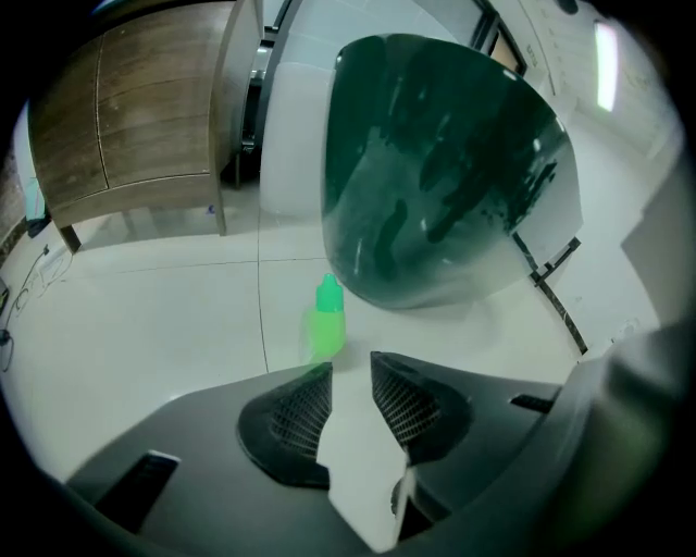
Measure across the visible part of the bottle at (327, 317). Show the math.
Physical size ≈ 3.8 cm
Endpoints: (310, 317), (344, 317)
Apparent size = 344 - 310 = 34 px
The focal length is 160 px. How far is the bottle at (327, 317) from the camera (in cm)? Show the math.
Depth = focal length · physical size / apparent size = 160 · 3.8 / 34 = 17.9 cm
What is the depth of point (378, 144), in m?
0.184
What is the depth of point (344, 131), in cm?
20.2
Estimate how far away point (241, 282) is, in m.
0.371
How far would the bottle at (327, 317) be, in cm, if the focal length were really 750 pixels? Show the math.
Depth = focal length · physical size / apparent size = 750 · 3.8 / 34 = 83.8 cm
